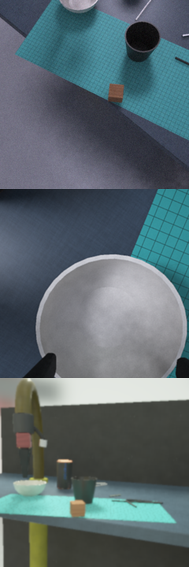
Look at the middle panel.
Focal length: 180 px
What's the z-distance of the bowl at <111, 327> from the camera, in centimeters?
17.3cm
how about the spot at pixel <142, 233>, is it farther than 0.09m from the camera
yes
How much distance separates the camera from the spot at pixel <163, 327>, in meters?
0.151m
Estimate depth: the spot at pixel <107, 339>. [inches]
6.8in
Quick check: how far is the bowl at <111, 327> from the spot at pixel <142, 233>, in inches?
3.7in
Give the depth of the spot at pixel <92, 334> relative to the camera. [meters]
0.174m
